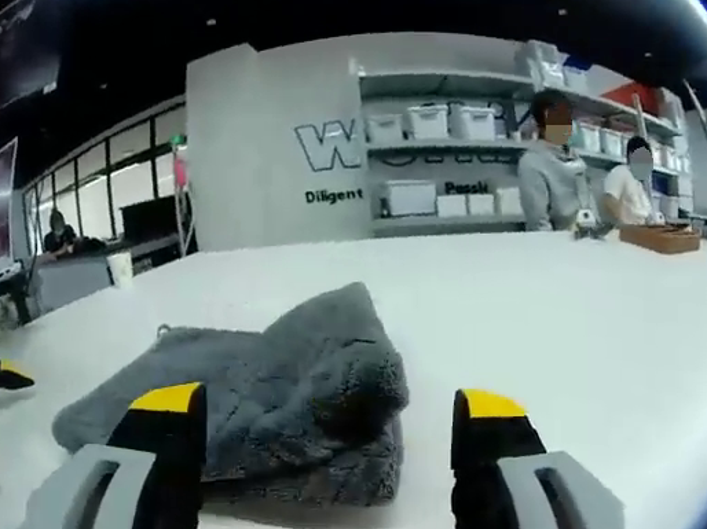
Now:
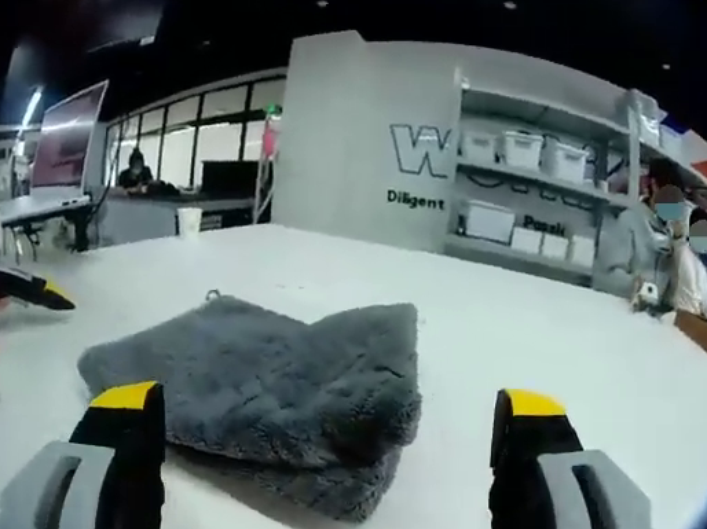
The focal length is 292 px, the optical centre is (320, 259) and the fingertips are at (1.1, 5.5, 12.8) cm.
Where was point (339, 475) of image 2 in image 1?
[350, 460]
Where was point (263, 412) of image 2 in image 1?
[249, 422]
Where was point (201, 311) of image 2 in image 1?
[156, 348]
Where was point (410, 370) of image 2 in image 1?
[380, 334]
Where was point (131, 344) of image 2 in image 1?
[98, 397]
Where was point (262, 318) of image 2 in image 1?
[217, 338]
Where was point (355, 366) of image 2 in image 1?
[325, 349]
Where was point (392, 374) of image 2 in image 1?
[364, 342]
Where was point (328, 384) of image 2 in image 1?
[305, 374]
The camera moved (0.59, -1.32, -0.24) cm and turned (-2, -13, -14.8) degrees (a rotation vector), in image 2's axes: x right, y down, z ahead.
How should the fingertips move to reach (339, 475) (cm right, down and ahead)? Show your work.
Match in image 1: (350, 460)
Lens distortion: too large to triangulate
Estimated depth ≈ 11.4 cm
Right of the camera ≈ 0.9 cm
Down from the camera ≈ 10.6 cm
Offset = (right, down, depth) - fingertips = (0.9, 10.6, 11.4) - (1.1, 5.5, 12.8) = (-0.2, 5.1, -1.4) cm
Between the fingers? no
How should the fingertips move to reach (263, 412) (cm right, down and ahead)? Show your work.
Match in image 1: (249, 422)
Lens distortion: too large to triangulate
Estimated depth ≈ 13.5 cm
Right of the camera ≈ -3.0 cm
Down from the camera ≈ 8.0 cm
Offset = (right, down, depth) - fingertips = (-3.0, 8.0, 13.5) - (1.1, 5.5, 12.8) = (-4.1, 2.5, 0.7) cm
Between the fingers? no
